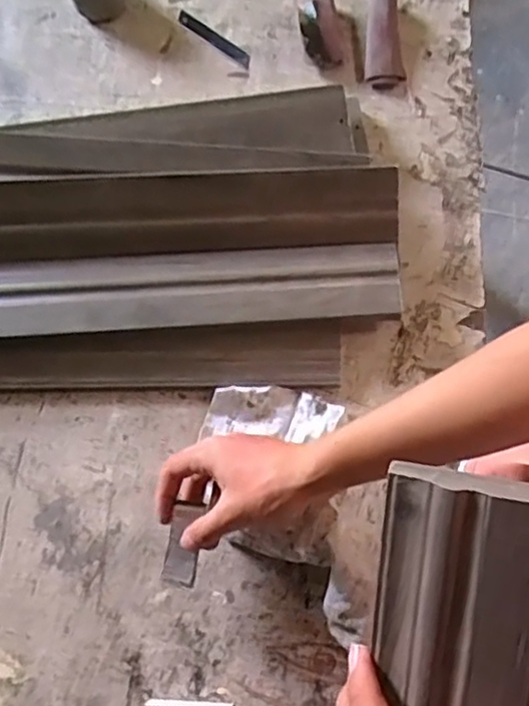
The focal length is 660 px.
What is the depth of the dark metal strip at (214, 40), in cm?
72.6
